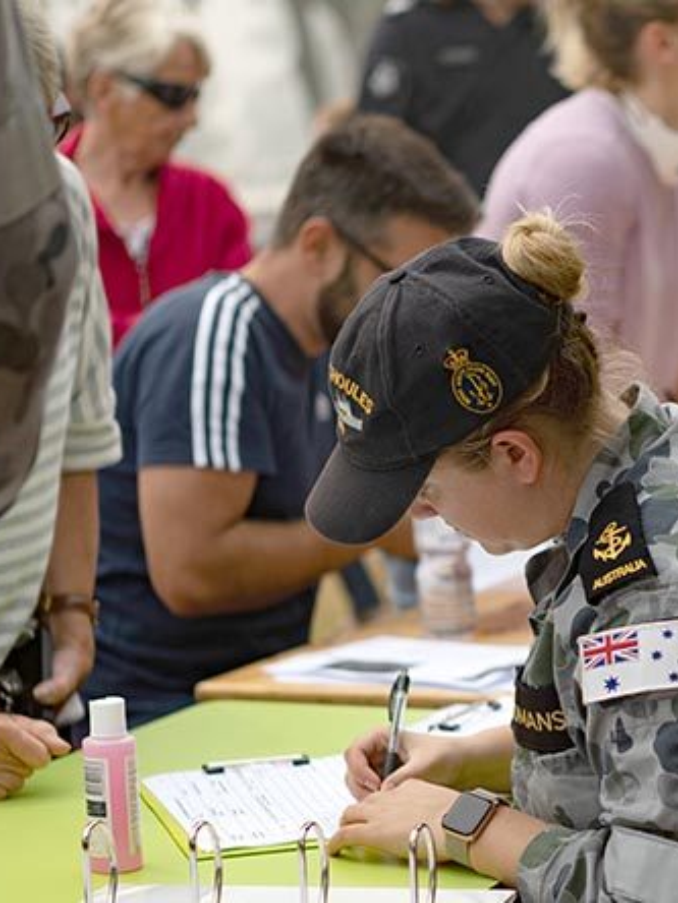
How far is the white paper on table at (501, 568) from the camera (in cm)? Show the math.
Endpoints: (470, 546), (542, 548)
Physical size ≈ 11.7 cm
Apparent size = √((542 − 470)² + (548 − 546)²) = 72 px
Focal length ≈ 3800 px
Distance from the camera = focal length × physical size ÷ apparent size = 3800 × 11.7 ÷ 72 = 617.5 cm
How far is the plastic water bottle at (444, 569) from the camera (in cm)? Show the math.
Endpoints: (435, 516), (449, 636)
Physical size ≈ 17.8 cm
Apparent size = √((449 − 435)² + (636 − 516)²) = 121 px
Distance from the camera = focal length × physical size ÷ apparent size = 3800 × 17.8 ÷ 121 = 559.0 cm
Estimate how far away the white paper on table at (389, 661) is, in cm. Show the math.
Endpoints: (266, 665), (514, 680)
Physical size ≈ 33.8 cm
Apparent size = √((514 − 266)² + (680 − 665)²) = 248 px
Distance from the camera = focal length × physical size ÷ apparent size = 3800 × 33.8 ÷ 248 = 517.9 cm
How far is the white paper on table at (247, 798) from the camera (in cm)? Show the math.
Endpoints: (153, 812), (352, 796)
Physical size ≈ 21.1 cm
Apparent size = √((352 − 153)² + (812 − 796)²) = 200 px
Distance from the camera = focal length × physical size ÷ apparent size = 3800 × 21.1 ÷ 200 = 400.9 cm
